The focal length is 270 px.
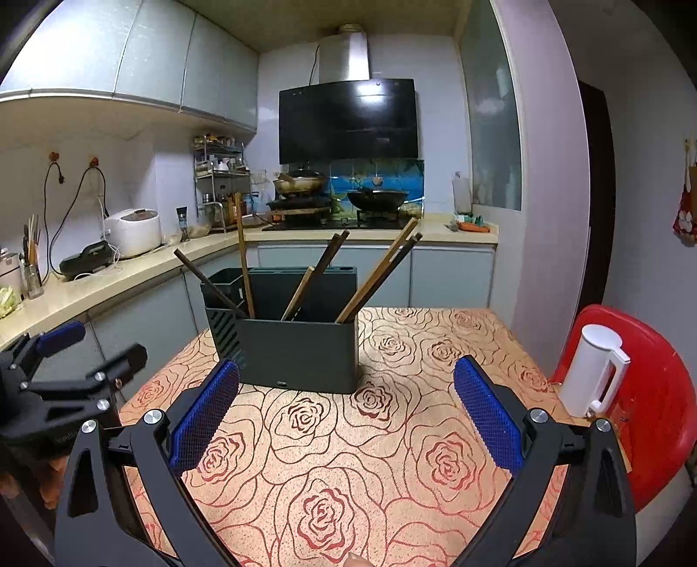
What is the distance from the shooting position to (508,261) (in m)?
0.908

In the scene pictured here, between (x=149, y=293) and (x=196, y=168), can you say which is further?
(x=196, y=168)

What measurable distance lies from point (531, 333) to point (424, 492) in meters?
0.910

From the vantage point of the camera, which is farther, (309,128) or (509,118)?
(309,128)

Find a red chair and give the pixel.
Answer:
(654, 415)

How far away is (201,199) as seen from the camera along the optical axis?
136.4cm

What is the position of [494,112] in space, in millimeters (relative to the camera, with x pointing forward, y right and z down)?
(883, 668, -782)

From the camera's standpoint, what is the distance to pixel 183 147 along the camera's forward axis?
1.146 meters

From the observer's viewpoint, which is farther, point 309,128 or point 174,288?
point 309,128

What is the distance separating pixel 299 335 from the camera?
1.070ft

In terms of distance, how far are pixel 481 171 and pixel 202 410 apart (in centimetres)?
154.1

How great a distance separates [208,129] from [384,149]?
105.5cm

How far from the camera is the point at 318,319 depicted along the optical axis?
1.185ft

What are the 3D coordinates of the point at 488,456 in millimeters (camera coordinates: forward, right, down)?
(223, 158, 190)

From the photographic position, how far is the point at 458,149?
139.2 cm

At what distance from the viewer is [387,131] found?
1346 millimetres

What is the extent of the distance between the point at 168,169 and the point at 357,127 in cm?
107.9

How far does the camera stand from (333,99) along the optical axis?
4.335 feet

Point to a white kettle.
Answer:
[595,371]
